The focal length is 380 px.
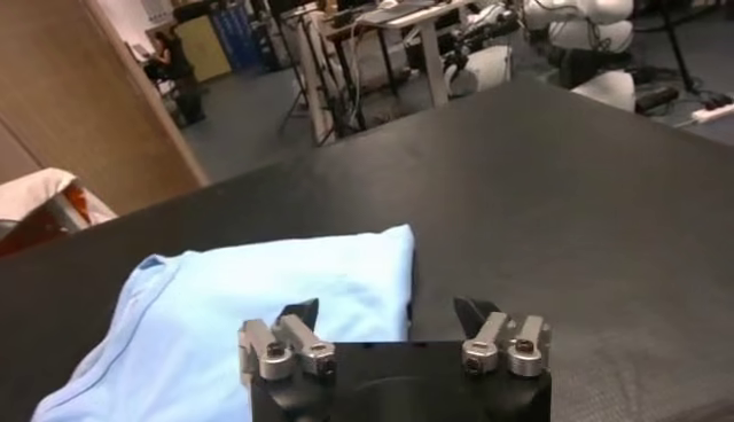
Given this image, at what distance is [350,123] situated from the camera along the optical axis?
7.954 ft

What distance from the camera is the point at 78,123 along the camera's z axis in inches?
64.53

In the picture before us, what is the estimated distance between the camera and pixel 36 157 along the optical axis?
158.8 centimetres

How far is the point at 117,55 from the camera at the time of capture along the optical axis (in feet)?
5.42

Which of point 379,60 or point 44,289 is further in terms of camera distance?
point 379,60

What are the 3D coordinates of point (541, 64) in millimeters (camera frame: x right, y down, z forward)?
(1344, -1178, 2902)

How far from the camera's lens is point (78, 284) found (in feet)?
1.54

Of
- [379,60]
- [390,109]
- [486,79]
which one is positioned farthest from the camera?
[379,60]

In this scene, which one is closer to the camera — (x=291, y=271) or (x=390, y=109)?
(x=291, y=271)

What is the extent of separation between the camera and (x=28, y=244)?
1.07m

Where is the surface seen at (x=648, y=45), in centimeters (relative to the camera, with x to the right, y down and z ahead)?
(197.6, -120.9, 263.1)

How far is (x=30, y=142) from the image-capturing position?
5.121 ft

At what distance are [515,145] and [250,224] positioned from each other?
0.33 m

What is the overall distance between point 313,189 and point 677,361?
39.3 centimetres

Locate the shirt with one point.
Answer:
(247, 310)

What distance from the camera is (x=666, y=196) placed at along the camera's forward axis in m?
0.31

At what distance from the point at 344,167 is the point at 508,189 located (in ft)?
0.74

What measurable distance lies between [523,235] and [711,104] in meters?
2.18
